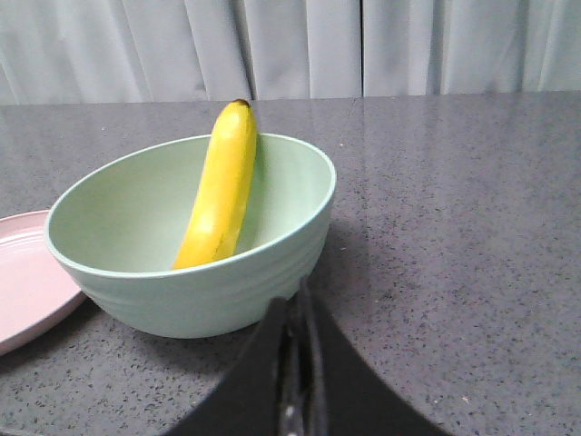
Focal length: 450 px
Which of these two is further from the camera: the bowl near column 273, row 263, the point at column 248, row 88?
the point at column 248, row 88

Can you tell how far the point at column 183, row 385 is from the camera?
29 cm

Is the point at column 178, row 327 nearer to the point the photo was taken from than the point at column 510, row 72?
yes

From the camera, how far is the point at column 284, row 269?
26 cm

